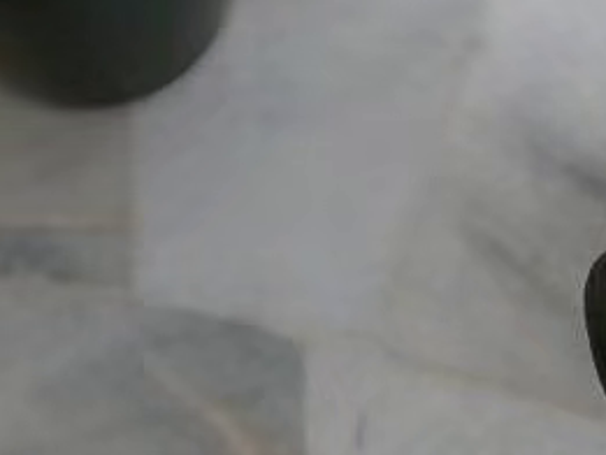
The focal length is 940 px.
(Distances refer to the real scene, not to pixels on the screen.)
The distance separating the spot at (x=1, y=131) and the spot at (x=507, y=94) is roughly 40 centimetres.
The Euclidean distance from the spot at (x=553, y=24) to the spot at (x=386, y=196) measures 19 centimetres.
Looking through the camera, the spot at (x=1, y=131) is about 74 centimetres away.
Going straight from the spot at (x=381, y=235) to the spot at (x=31, y=432) covers 29 centimetres.
